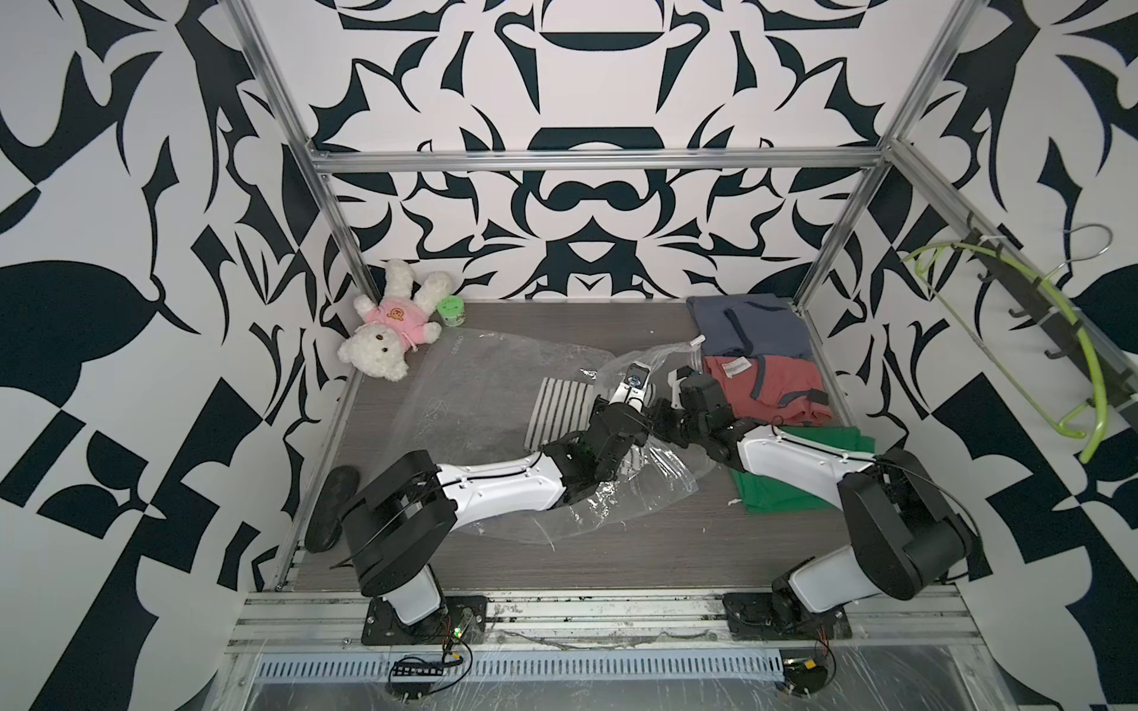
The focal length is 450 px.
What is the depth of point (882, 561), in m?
0.457
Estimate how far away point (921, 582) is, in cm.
43.9
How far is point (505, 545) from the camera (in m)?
0.829
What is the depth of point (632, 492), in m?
0.765
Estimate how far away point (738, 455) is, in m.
0.652
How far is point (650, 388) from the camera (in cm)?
96.9
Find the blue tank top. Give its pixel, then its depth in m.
(743, 324), 1.149 m
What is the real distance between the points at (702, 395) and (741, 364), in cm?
40.9
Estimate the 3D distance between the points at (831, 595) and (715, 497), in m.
0.303
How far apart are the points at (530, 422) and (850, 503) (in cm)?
63.9
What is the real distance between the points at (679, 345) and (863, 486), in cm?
52.6
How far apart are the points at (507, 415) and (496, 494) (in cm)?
48.2
